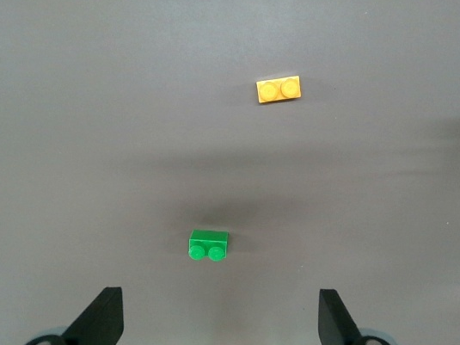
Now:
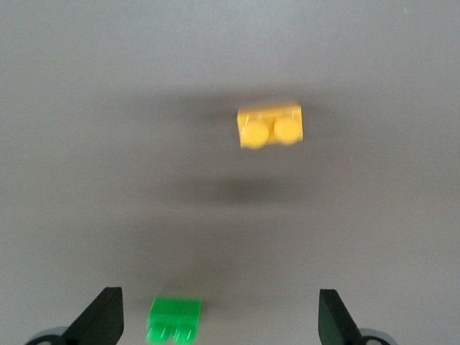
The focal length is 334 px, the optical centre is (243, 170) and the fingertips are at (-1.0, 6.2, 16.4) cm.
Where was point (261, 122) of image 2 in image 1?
[272, 84]
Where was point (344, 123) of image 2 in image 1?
[330, 88]
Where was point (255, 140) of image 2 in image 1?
[268, 96]
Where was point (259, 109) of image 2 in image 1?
[271, 79]
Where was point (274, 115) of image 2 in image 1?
[281, 81]
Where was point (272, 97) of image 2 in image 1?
[279, 71]
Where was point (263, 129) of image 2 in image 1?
[273, 88]
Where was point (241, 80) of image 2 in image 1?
[258, 60]
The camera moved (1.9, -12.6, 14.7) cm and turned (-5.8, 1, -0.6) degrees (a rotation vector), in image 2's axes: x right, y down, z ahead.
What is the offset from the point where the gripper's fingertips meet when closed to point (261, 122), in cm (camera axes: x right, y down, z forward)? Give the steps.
Match in image 1: (272, 84)
Lens distortion: small
Corrected for the turn = (272, 84) rotated by (5.8, -1, 0.6) degrees = (268, 47)
Shift in y = 47 − 122 = -75 px
Pixels from centre = 47 − 170 = -123 px
Depth = (focal length × move down − pixels from centre × move ahead) ÷ shift = (334 × (-12.6) − (-123) × 14.7) ÷ (-75) = (-4208.4 − (-1808.1)) ÷ (-75) = -2400.3 ÷ (-75) = 32.0 cm
Right of the camera = (x − centre x) × depth ÷ focal length = (261 − 243) × 32.0 ÷ 334 = 1.7 cm
Down from the camera = (y − centre y) × depth ÷ focal length = (122 − 170) × 32.0 ÷ 334 = -4.6 cm
Offset = (right, down, depth) − fingertips = (1.7, -4.6, 32.0) − (-1.0, 6.2, 16.4) = (2.7, -10.8, 15.6) cm
If I closed now, would that point be between the fingertips? no
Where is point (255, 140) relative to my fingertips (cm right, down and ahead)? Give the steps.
Match in image 1: (268, 96)
Lens distortion: small
Corrected for the turn = (268, 96) rotated by (5.8, -1, 0.6) degrees = (264, 60)
Shift in y = 60 − 140 = -80 px
Pixels from centre = 60 − 170 = -110 px
Depth = (focal length × move down − pixels from centre × move ahead) ÷ shift = (334 × (-12.6) − (-110) × 14.7) ÷ (-80) = (-4208.4 − (-1617)) ÷ (-80) = -2591.4 ÷ (-80) = 32.4 cm
Right of the camera = (x − centre x) × depth ÷ focal length = (255 − 243) × 32.4 ÷ 334 = 1.2 cm
Down from the camera = (y − centre y) × depth ÷ focal length = (140 − 170) × 32.4 ÷ 334 = -2.9 cm
Offset = (right, down, depth) − fingertips = (1.2, -2.9, 32.4) − (-1.0, 6.2, 16.4) = (2.2, -9.1, 16.0) cm
If I closed now, would that point be between the fingertips? no
